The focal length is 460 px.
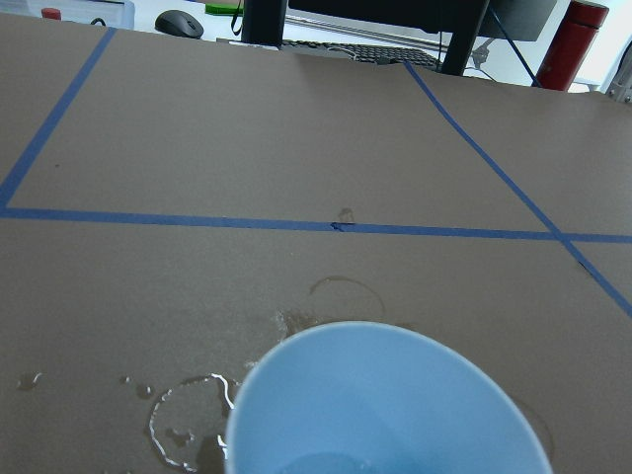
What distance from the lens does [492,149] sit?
0.48 meters

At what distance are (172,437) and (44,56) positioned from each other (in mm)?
439

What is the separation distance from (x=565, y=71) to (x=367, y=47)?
1.362ft

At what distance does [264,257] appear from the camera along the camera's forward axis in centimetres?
27.9

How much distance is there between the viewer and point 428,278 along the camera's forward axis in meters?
0.29

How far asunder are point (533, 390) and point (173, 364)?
0.18 meters

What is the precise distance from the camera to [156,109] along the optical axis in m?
0.41

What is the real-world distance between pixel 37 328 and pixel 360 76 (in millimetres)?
498

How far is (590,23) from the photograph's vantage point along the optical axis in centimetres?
74.2

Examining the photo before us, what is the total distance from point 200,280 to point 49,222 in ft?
0.33

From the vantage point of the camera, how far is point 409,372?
135 mm

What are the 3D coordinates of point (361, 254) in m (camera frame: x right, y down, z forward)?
(0.030, 0.013, 0.300)

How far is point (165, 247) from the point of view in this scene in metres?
0.27

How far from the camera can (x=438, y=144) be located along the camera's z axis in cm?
46.8

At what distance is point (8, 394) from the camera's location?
0.18m

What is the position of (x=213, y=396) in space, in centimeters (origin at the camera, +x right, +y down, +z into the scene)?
(-4.5, 7.1, 20.0)

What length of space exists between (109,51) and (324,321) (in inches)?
16.77

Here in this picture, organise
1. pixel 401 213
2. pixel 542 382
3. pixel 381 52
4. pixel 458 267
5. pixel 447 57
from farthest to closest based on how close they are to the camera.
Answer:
pixel 381 52 → pixel 447 57 → pixel 401 213 → pixel 458 267 → pixel 542 382

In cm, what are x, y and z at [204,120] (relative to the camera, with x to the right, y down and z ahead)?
(-10.1, -10.3, 41.1)

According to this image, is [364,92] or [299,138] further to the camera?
[364,92]

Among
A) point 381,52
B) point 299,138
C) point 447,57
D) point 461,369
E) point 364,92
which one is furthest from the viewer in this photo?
point 381,52

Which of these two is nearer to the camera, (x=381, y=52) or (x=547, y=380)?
(x=547, y=380)

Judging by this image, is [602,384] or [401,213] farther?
[401,213]
